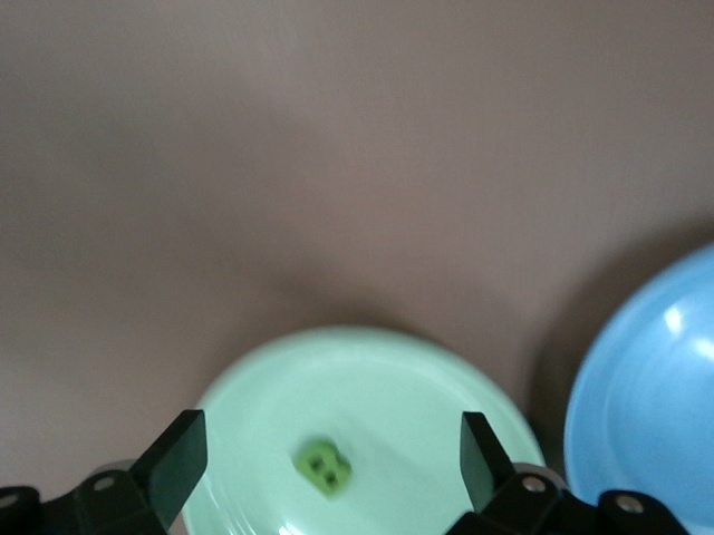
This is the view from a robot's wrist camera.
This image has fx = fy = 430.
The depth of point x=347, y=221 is 0.23 metres.
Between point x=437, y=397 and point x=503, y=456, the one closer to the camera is point x=503, y=456.
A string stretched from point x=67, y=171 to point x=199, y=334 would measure 0.12 metres.
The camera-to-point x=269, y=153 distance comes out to 0.23 metres.
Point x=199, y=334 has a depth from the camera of 0.25 metres.
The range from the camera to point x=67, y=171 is 0.24 metres.
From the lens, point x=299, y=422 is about 0.25 metres away.
